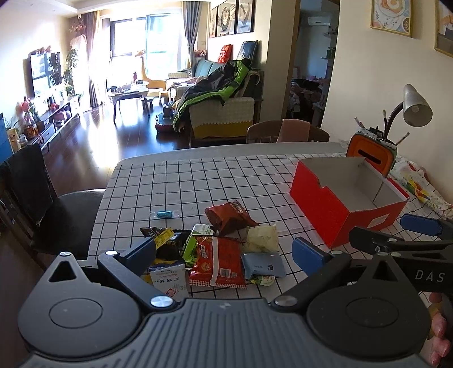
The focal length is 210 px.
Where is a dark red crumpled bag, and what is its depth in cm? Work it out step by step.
Location: (229, 216)
Opposite edges: (210, 223), (247, 212)
Size in the image = sqrt((247 - 210)^2 + (223 - 212)^2) = 39 px
True size: about 7.7 cm
Depth = focal length * true size / size in the image = 210 * 7.7 / 39 = 41.5 cm
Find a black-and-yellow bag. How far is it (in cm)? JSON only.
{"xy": [163, 236], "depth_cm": 37.1}
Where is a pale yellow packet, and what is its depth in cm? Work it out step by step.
Location: (261, 237)
Opposite edges: (246, 238), (278, 238)
Size in the image = 278 - 246 = 32 px
True size: about 6.2 cm
Depth = focal length * true size / size in the image = 210 * 6.2 / 32 = 40.7 cm
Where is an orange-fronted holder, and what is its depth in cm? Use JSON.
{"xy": [371, 152], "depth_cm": 62.2}
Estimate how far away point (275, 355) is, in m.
0.038
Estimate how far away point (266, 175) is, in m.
0.632
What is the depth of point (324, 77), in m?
3.044
